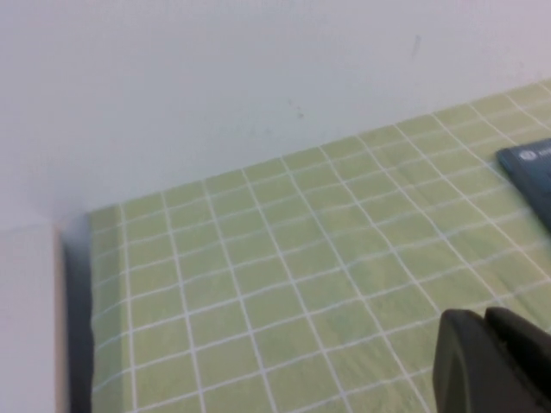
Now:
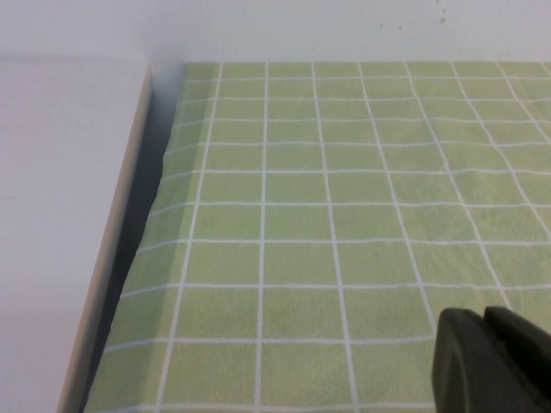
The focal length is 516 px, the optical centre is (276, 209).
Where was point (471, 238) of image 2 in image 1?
[374, 331]
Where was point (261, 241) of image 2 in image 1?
[201, 394]
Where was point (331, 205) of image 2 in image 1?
[253, 333]
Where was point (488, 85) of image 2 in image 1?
[356, 161]
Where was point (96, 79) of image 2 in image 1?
[5, 258]
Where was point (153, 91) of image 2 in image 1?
[65, 245]
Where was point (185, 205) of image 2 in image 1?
[123, 377]
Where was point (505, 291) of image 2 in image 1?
[412, 378]
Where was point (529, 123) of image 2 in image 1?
[397, 194]
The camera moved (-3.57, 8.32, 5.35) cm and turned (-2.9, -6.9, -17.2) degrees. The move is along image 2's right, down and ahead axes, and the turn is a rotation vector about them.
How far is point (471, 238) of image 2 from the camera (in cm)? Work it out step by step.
In image 1: (374, 331)
Lens distortion: small
Corrected for the turn = (374, 331) rotated by (2.9, 6.9, 17.2) degrees = (400, 340)
Parallax in y = 340 - 238 = 102 px
Pixels from centre = 340 - 209 = 131 px
Depth = (focal length · move down - pixels from centre · move ahead) / parallax = (516 · 8.32 - 131 · 5.35) / 102 = (4293.12 - 700.85) / 102 = 3592.27 / 102 = 35.2 cm
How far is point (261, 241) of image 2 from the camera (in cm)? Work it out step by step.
In image 1: (201, 394)
Lens distortion: small
Corrected for the turn = (201, 394) rotated by (2.9, 6.9, 17.2) degrees = (218, 342)
Parallax in y = 342 - 241 = 101 px
Pixels from centre = 342 - 209 = 133 px
Depth = (focal length · move down - pixels from centre · move ahead) / parallax = (516 · 8.32 - 133 · 5.35) / 101 = (4293.12 - 711.55) / 101 = 3581.57 / 101 = 35.5 cm
